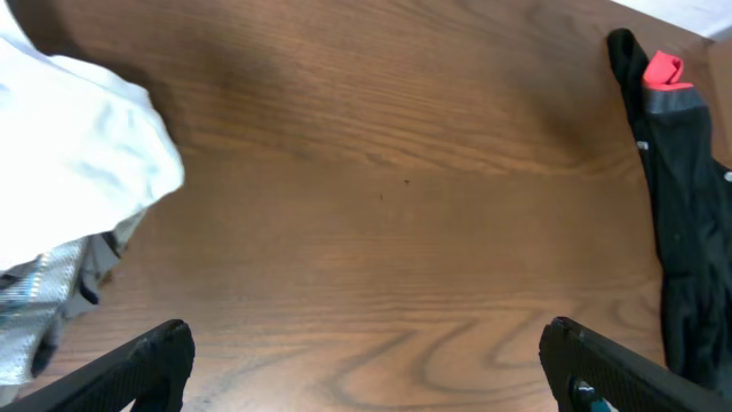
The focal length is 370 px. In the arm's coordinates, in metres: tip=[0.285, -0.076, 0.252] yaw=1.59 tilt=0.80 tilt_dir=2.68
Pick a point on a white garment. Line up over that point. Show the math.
White garment: at (89, 159)
Going straight down, the gripper lands at: (237, 304)
Gap right in the picture ≈ -0.103 m
Gap up in the picture ≈ 0.085 m
Picture right, in the arm's axes = (cos(yaw), sin(yaw)) = (cos(1.59), sin(1.59)) = (-0.019, 1.000)
Picture up, in the arm's axes = (-sin(yaw), cos(yaw)) = (-1.000, -0.019)
Move = gap right · picture right + gap up · picture up = -0.103 · (-0.019, 1.000) + 0.085 · (-1.000, -0.019) = (-0.083, -0.105) m
Target = tip + move = (0.285, -0.076) + (-0.083, -0.105) = (0.202, -0.181) m
Distance to move = √((-0.083)² + (-0.105)²) = 0.134 m
Lined up before the move (within 0.02 m)? 0.134 ≥ 0.02, so no
